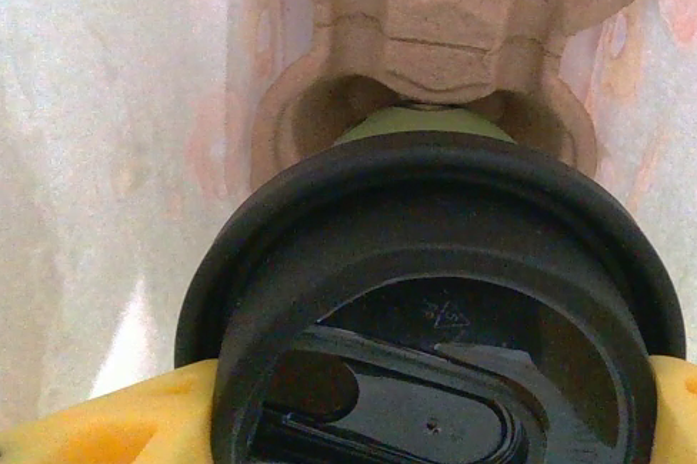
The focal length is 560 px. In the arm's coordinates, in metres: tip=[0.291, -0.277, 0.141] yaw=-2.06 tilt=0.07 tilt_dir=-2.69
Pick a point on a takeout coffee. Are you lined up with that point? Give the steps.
Takeout coffee: at (430, 324)
Where the gripper would land: (434, 390)
Offset right in the image ≈ -0.001 m
Offset up in the image ≈ 0.025 m
Image right, in the arm's axes = (cos(yaw), sin(yaw)) = (cos(-2.06), sin(-2.06)) = (-0.470, -0.883)
Image up, in the arm's axes = (-sin(yaw), cos(yaw)) = (0.883, -0.470)
Move = offset right · image right + offset up · image up = -0.001 · (-0.470, -0.883) + 0.025 · (0.883, -0.470) = (0.023, -0.011) m
Goal = tip + move = (0.291, -0.277) + (0.023, -0.011) = (0.314, -0.288) m
Length of the move = √(0.023² + (-0.011)²) = 0.025 m
Lined up (within 0.02 m)? 0.025 ≥ 0.02, so no
